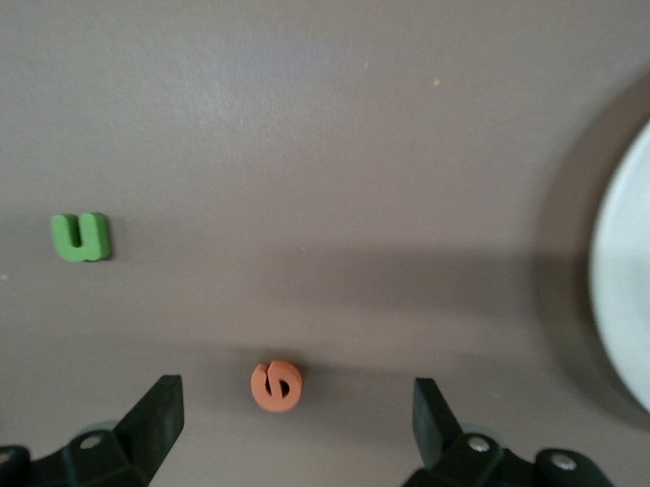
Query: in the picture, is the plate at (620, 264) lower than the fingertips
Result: No.
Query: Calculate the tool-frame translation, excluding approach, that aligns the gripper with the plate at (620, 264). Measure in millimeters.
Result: Move 149 mm right and 48 mm up.
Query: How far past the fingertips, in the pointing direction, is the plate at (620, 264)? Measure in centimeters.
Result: About 2.4 cm.
